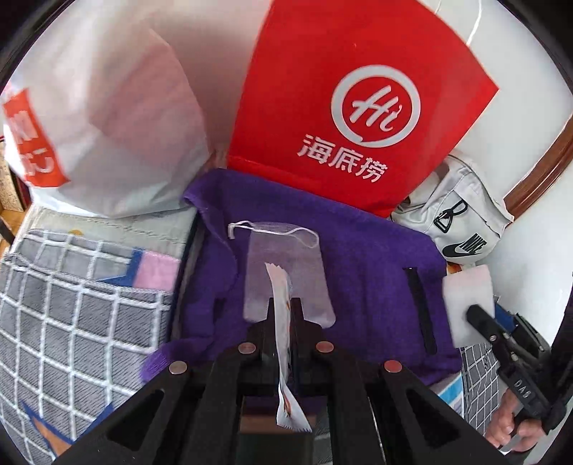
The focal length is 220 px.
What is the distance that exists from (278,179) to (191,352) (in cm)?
18.7

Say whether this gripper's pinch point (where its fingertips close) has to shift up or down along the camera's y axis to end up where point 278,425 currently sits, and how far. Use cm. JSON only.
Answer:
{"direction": "down", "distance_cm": 6.9}

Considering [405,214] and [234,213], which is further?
[405,214]

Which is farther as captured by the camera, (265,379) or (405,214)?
(405,214)

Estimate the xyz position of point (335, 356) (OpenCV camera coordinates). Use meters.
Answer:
(0.018, 0.037, 0.068)

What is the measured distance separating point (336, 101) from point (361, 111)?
24mm

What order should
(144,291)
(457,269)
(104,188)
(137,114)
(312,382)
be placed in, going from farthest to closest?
(457,269) → (144,291) → (104,188) → (137,114) → (312,382)

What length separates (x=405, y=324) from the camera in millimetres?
238

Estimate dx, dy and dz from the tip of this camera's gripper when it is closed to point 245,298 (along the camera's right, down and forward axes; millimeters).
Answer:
(-32, 8, 54)

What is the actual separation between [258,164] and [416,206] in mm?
241

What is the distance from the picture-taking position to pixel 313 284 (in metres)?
0.22

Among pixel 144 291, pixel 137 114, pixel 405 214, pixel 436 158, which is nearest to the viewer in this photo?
pixel 137 114

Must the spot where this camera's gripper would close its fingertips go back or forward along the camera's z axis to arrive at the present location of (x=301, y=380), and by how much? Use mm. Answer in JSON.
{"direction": "back", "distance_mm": 69}

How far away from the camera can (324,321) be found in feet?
0.66

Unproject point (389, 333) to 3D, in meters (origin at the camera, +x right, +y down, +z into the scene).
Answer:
(0.124, 0.100, 0.222)

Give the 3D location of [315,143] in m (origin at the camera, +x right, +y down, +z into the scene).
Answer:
(0.031, -0.098, 0.189)

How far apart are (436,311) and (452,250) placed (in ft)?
0.43

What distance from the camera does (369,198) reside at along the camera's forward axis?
24.8 cm

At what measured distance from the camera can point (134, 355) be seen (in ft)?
0.43

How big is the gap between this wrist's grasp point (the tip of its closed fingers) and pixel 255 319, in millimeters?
58

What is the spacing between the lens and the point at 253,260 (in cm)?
20.5

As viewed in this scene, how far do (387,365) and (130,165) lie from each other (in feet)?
0.63

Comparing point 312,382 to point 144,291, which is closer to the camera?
point 312,382

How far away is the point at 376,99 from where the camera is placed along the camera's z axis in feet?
0.46

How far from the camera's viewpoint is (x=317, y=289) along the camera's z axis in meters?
0.21

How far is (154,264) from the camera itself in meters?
0.18

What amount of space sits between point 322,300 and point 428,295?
183 mm
